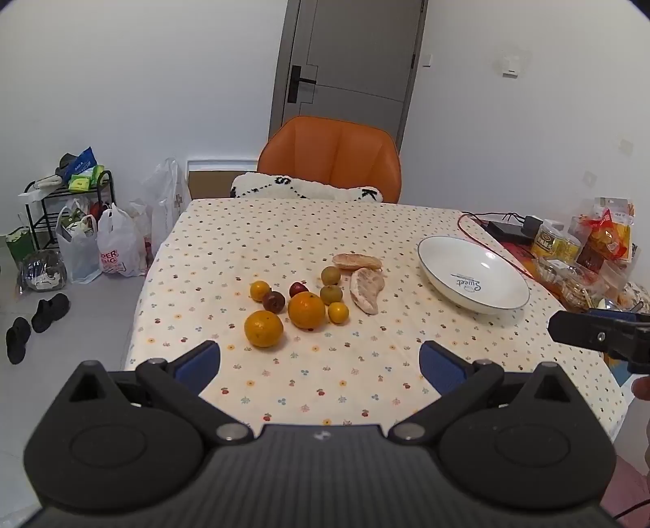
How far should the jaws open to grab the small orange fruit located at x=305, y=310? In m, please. about 0.041 m
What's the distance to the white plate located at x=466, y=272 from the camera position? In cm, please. about 49.1 cm
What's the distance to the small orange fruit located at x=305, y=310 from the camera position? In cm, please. about 32.5 cm
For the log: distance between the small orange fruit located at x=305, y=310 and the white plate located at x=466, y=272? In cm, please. about 32.1 cm
